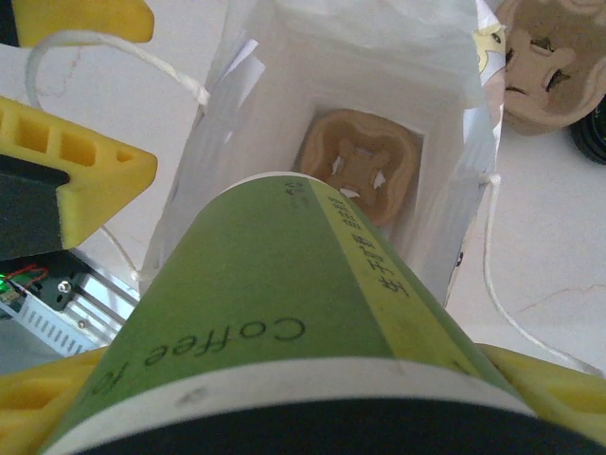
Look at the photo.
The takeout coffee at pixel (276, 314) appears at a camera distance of 5.5 cm.
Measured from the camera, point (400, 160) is 35.4 cm away.
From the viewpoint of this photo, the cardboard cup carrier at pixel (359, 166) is 37.9 cm away.
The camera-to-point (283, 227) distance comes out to 8.0 cm.
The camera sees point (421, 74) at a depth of 21.3 cm.
